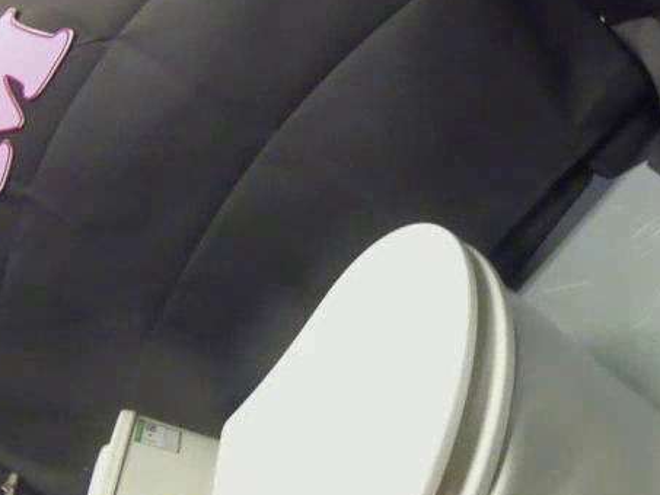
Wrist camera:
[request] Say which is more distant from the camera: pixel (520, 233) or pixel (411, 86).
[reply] pixel (520, 233)
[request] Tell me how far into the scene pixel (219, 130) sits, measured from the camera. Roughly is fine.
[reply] 0.79 meters
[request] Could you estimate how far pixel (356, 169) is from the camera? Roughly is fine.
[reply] 0.84 meters
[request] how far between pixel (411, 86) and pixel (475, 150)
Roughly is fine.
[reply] 0.19 meters
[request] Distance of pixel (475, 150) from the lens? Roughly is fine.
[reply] 0.83 meters
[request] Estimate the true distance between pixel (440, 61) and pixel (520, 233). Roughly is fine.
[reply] 0.45 meters
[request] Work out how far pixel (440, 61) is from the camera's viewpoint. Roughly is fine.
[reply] 0.75 meters
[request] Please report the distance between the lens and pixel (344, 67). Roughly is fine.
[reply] 0.75 meters
